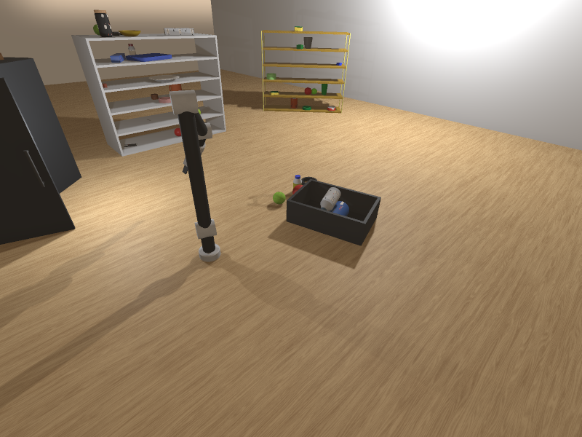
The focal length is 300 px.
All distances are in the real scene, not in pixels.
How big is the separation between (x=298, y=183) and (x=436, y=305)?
0.925 metres

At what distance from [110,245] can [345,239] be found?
1026mm

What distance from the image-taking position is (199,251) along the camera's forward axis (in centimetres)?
121.9

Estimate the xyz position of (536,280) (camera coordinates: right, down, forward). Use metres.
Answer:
(0.964, 0.241, 1.175)

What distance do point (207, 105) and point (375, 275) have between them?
2.164 m

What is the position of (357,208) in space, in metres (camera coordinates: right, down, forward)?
(0.340, -0.050, 1.529)

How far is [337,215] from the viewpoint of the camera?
4.293 feet

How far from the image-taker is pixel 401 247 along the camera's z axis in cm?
132.5

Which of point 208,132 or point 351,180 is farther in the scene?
point 351,180

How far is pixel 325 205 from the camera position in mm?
1371

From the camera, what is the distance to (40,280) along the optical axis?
3.663ft

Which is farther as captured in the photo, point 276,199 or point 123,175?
point 123,175

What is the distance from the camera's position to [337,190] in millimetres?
1419

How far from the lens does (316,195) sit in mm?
1612

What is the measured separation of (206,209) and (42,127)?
3.663 feet

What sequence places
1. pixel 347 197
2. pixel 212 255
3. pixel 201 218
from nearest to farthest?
pixel 201 218
pixel 212 255
pixel 347 197

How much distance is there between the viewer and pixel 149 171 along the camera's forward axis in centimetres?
190.0
